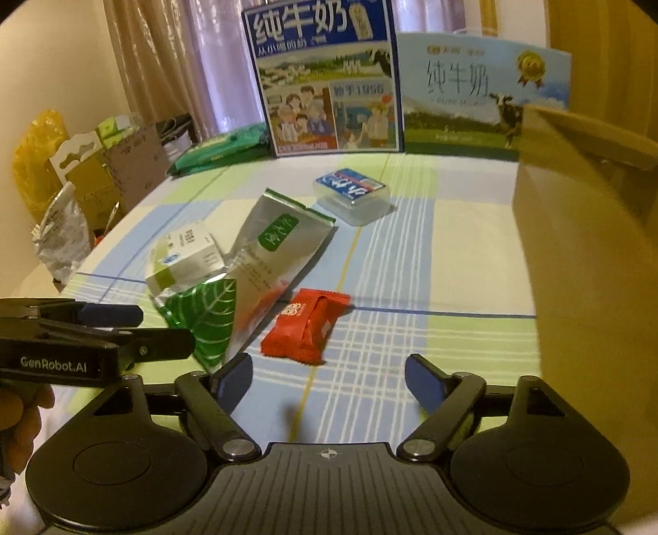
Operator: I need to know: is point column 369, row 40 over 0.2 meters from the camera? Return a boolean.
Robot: true
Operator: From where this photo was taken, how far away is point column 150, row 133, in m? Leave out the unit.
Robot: 1.056
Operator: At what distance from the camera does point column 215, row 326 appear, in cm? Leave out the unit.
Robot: 21.7
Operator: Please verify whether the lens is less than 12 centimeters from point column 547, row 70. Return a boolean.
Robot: false
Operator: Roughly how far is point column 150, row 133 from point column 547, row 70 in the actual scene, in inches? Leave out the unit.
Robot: 54.3
